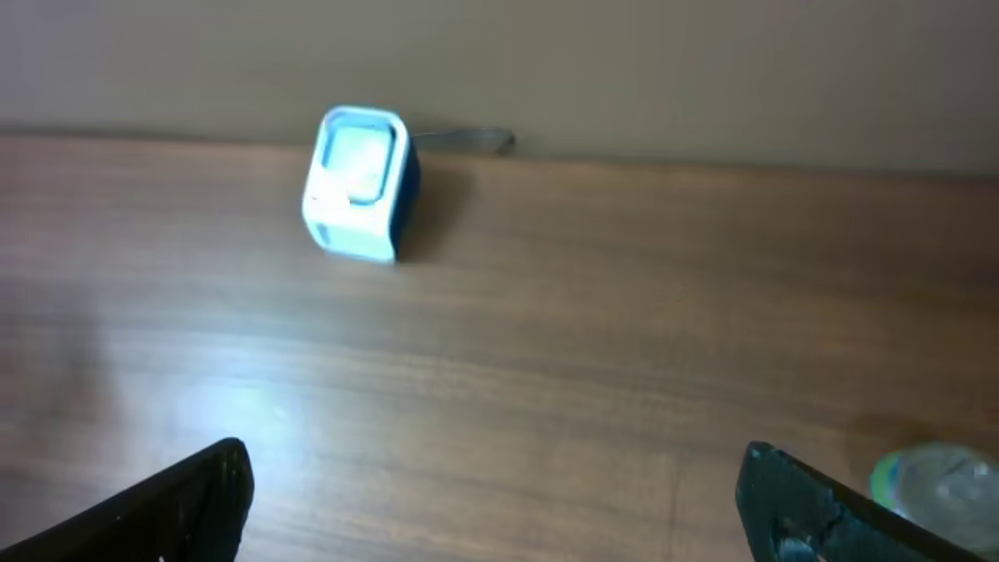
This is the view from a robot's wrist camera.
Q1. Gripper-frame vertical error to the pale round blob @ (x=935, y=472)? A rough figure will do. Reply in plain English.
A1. The up/down offset of the pale round blob @ (x=935, y=472) from the tool axis, in the gripper's frame, is 20 cm down.

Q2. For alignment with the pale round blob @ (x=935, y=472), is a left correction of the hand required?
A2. No

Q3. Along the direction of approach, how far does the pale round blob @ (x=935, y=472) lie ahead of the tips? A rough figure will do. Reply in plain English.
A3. Measured along the approach axis, the fingertips are short of the pale round blob @ (x=935, y=472) by 20 cm.

